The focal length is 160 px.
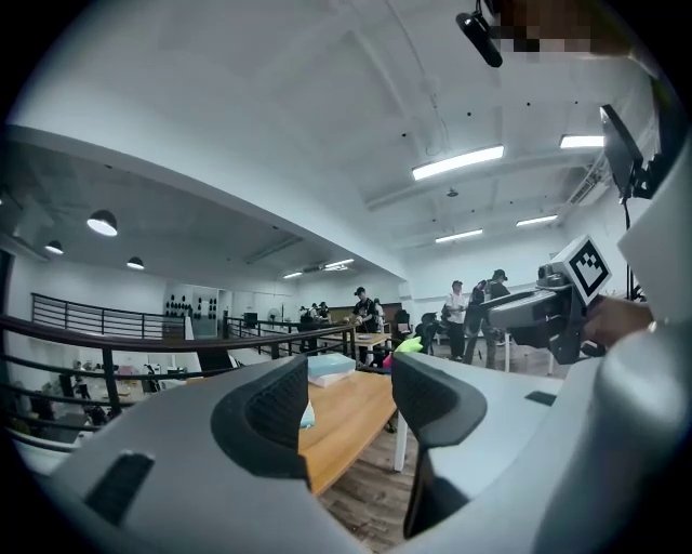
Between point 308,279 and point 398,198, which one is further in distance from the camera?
point 308,279

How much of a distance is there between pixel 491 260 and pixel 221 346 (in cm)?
636.3

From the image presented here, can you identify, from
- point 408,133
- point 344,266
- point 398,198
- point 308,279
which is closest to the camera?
point 408,133

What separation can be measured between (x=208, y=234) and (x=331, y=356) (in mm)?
4941

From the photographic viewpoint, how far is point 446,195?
3.138m

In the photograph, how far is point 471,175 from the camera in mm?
2401

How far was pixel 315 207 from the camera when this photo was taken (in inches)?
80.88

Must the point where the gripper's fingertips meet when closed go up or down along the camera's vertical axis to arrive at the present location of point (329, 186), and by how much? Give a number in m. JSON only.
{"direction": "up", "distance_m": 1.487}

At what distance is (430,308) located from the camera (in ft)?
16.277

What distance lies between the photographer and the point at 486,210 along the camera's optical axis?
11.495 ft

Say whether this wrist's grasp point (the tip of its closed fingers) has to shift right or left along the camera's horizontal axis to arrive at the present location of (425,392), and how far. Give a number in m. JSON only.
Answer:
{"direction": "right", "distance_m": 0.027}

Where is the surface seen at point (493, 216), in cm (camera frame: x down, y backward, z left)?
(-165.6, -354.3, -410.5)

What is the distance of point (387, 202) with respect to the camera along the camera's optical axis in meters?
3.311

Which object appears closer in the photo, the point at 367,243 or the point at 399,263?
the point at 367,243

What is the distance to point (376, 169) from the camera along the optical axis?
2.664 m

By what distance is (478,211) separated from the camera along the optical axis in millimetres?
3582

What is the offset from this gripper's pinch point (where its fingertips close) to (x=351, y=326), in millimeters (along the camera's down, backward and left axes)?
(702, -2263, -58)

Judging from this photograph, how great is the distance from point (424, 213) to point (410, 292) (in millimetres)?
2645

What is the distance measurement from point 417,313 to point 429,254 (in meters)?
2.013

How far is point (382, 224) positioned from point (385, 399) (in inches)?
159.11

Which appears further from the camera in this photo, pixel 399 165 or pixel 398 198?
pixel 398 198

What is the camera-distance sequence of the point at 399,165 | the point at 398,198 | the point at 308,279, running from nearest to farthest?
the point at 399,165 → the point at 398,198 → the point at 308,279

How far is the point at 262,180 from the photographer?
1.395 m

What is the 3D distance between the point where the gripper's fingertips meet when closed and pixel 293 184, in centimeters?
213.2

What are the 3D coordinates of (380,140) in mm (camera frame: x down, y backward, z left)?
(-2128, -2103, -509)

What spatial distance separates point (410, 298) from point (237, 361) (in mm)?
5935

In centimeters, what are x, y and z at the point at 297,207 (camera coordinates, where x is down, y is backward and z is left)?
(-80.0, -178.0, 57.9)
